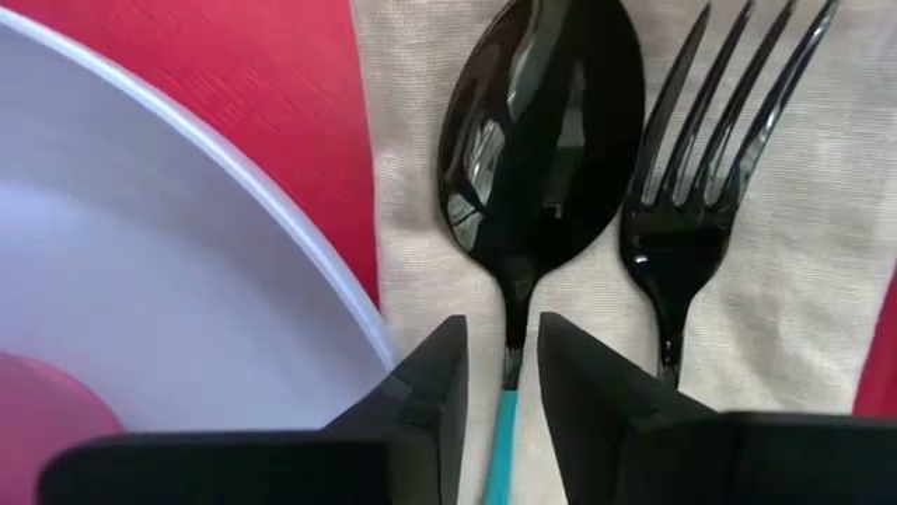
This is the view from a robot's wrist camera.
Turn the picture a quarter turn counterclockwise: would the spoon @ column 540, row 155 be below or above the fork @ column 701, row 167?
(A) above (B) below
B
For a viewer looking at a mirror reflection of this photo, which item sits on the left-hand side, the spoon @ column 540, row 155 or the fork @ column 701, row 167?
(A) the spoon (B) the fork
B
